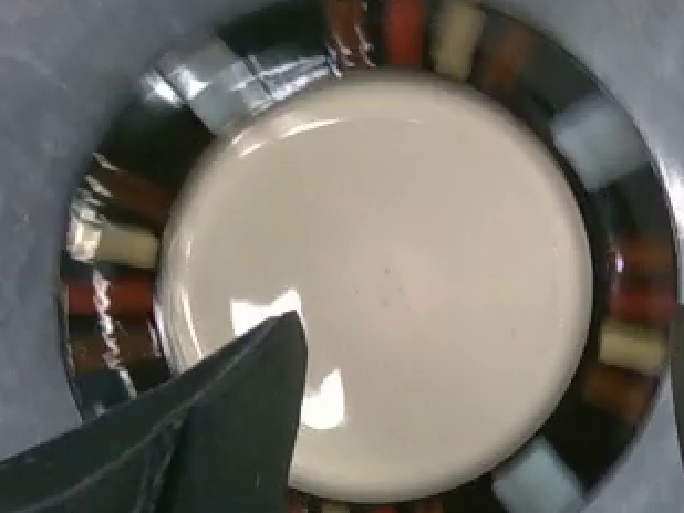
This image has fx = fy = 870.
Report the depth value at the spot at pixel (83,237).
About 12.3 inches
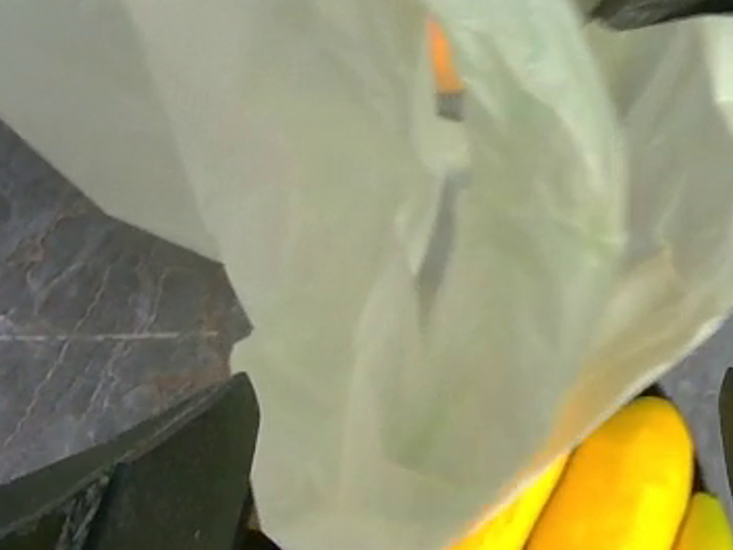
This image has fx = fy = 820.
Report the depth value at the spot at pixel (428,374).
About 6.4 inches
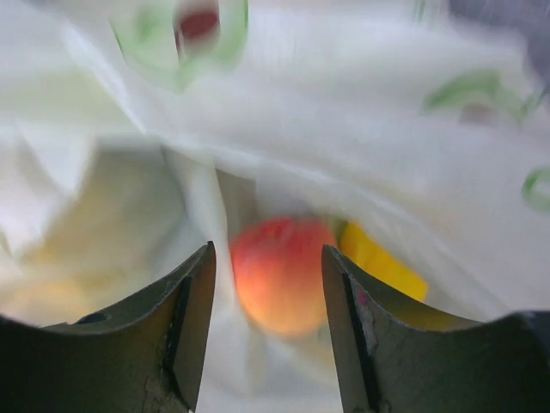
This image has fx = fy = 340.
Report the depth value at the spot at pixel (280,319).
About 7.7 inches
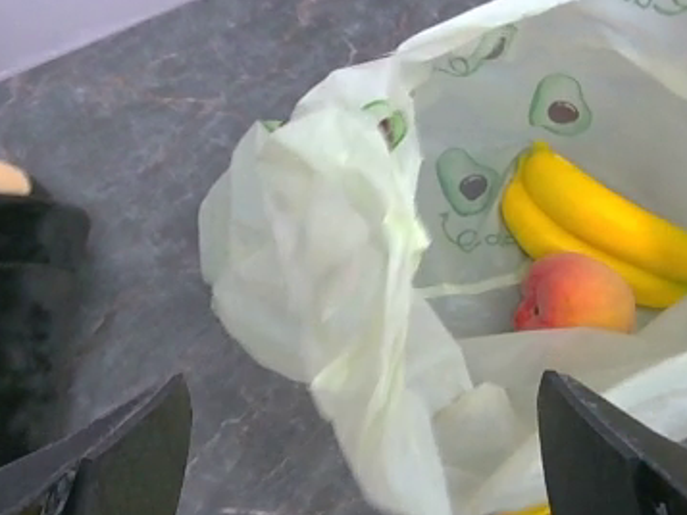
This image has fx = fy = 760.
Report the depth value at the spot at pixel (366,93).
About 12.3 inches
